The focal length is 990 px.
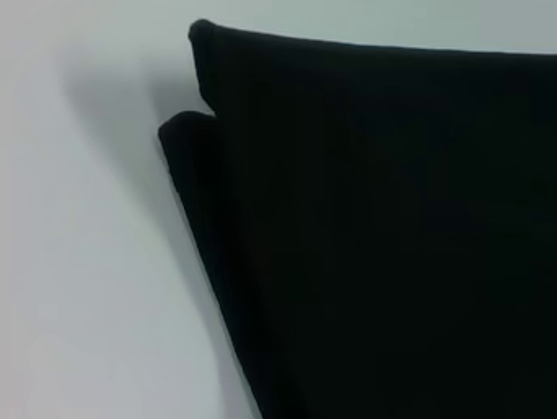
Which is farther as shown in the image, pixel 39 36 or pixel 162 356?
pixel 39 36

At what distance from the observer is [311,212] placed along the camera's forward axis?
0.849 feet

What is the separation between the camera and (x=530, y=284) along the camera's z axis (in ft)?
0.871

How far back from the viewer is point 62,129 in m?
0.270

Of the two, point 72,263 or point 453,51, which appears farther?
point 453,51

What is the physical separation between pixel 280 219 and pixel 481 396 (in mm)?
66

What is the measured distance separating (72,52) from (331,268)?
103 mm

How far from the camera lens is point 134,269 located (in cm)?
24.9

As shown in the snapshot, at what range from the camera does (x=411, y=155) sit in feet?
0.918

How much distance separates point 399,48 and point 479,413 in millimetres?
125

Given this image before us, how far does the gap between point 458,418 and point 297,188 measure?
0.072 m

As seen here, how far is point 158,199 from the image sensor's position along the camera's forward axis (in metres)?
0.264

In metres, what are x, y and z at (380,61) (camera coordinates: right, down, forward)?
(0.031, -0.045, 0.301)

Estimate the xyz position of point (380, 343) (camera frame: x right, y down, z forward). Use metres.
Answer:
(0.025, 0.032, 0.241)

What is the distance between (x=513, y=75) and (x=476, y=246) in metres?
0.085

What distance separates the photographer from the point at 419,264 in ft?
0.846

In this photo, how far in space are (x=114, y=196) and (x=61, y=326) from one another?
42 mm

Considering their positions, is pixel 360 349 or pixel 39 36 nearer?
pixel 360 349

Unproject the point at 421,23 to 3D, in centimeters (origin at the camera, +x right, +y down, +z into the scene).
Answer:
(5.1, -6.6, 34.9)

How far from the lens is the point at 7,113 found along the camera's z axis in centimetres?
26.9

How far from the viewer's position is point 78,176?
262 mm
